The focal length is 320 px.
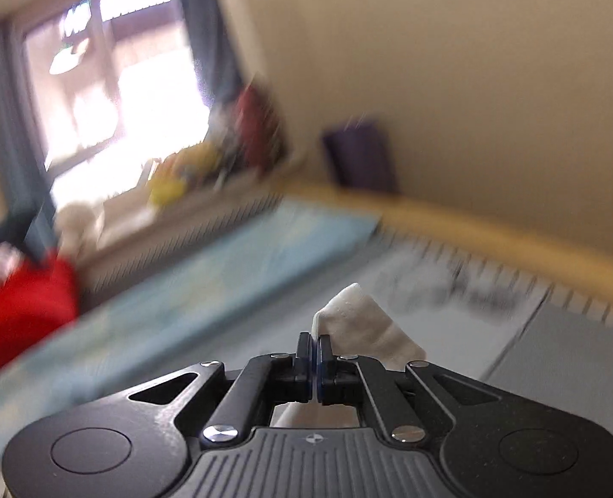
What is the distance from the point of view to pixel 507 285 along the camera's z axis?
41.7 centimetres

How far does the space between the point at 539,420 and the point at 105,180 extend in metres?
2.114

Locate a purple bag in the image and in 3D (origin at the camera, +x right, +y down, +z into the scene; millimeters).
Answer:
(360,154), at (196, -347, 1121)

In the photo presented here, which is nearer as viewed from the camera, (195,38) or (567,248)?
(567,248)

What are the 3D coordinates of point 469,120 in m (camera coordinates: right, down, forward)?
(0.476, -0.387, 0.802)

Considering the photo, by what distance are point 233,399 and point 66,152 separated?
218.7 centimetres

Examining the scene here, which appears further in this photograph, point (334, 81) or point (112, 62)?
point (112, 62)

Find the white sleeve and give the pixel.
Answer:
[360, 322]

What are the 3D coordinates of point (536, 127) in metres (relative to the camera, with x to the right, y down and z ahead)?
(0.591, -0.327, 0.622)

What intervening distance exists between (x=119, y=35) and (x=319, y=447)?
7.997 feet

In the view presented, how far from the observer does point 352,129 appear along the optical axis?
1097 millimetres

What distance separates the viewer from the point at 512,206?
0.801 metres

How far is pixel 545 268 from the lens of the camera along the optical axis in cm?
37.9

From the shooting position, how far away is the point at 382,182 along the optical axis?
1163 millimetres

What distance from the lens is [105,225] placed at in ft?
4.034

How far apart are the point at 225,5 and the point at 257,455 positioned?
1.721m

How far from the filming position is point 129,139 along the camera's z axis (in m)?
1.676

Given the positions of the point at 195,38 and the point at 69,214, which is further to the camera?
the point at 195,38

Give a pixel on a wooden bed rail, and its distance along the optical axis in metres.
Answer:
[510, 236], 0.458 metres

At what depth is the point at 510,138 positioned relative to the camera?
710 mm
